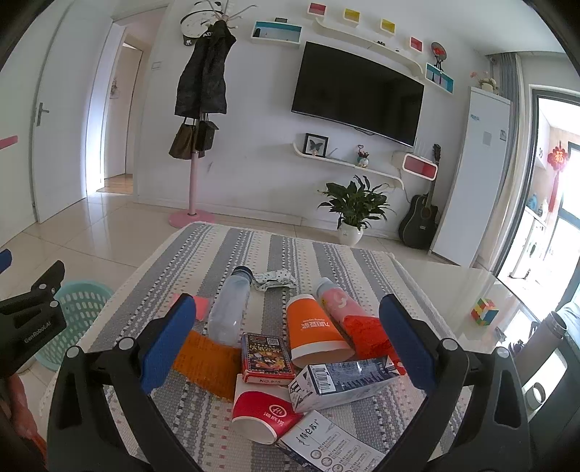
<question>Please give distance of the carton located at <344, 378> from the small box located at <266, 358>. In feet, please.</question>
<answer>0.3</answer>
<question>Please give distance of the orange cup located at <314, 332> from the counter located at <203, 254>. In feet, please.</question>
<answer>1.1</answer>
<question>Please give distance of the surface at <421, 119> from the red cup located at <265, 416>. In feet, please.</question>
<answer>7.3</answer>
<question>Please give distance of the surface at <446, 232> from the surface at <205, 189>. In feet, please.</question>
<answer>7.1</answer>
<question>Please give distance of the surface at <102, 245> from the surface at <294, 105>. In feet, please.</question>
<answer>5.3</answer>
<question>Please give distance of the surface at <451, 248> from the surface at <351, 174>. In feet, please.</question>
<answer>3.9</answer>
